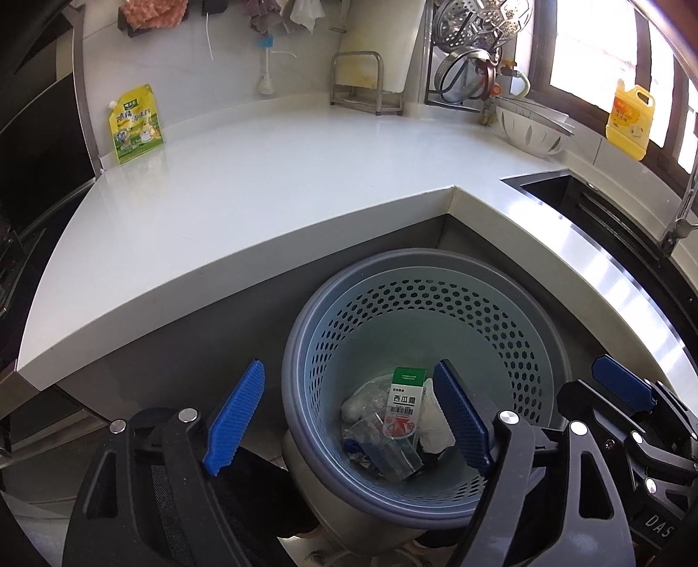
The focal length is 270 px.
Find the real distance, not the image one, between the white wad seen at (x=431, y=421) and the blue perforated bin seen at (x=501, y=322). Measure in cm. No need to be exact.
17 centimetres

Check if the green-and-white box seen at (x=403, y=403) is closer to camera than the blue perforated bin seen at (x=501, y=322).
No

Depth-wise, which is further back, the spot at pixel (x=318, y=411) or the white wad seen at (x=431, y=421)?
The white wad seen at (x=431, y=421)

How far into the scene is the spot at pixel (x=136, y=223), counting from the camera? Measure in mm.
205 millimetres

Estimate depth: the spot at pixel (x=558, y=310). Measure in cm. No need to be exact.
21 centimetres

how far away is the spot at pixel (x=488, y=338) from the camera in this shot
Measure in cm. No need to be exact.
30 centimetres

